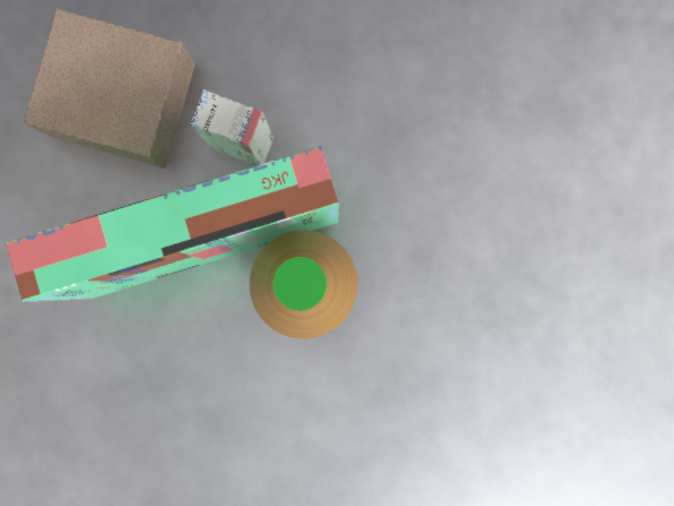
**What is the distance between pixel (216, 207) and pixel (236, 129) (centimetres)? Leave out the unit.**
6.9

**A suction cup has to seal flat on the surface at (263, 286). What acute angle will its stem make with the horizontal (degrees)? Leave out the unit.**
33

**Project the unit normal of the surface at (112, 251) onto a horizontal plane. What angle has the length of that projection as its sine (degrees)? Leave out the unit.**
0

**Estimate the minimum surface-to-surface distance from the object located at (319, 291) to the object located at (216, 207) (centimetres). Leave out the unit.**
0.5

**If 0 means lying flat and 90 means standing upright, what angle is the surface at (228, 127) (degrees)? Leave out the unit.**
0

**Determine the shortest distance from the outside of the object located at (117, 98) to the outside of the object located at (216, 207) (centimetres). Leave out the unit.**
4.2

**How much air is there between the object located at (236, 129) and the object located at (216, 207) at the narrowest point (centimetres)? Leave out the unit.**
2.1

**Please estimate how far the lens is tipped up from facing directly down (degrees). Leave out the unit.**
2

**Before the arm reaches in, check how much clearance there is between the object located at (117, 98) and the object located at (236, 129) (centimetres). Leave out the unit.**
3.0

